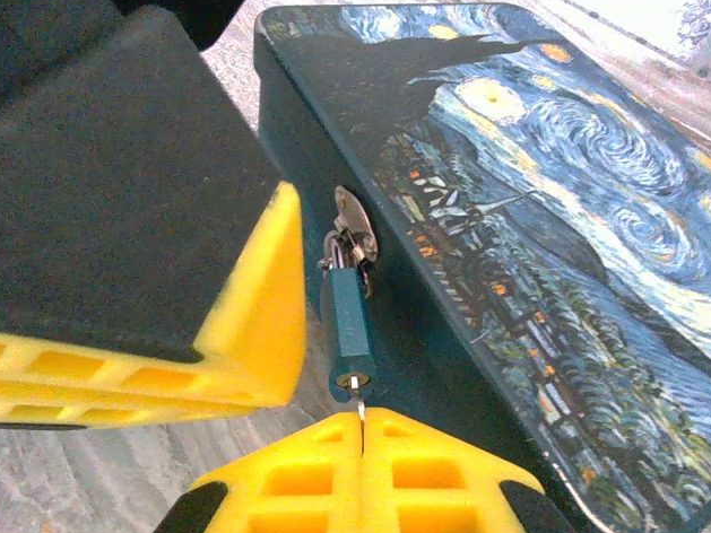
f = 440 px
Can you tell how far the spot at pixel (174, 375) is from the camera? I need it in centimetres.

6.5 cm

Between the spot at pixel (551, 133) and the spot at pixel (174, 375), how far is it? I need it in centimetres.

12.4 cm

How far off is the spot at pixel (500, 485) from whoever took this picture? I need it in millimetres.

62 mm

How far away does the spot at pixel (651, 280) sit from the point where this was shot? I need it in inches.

4.1 in

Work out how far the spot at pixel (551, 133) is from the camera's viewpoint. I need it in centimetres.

13.4 cm

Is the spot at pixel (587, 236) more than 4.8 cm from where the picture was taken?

yes

